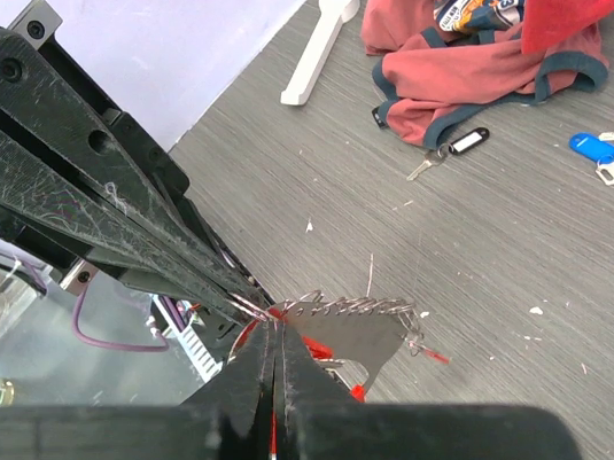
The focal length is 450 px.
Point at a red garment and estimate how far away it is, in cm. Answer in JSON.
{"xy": [437, 84], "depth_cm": 51.9}
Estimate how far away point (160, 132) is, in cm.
79.7
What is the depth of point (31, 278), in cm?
79.1
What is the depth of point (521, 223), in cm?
46.7
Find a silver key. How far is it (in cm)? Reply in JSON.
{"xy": [613, 173], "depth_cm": 43.9}
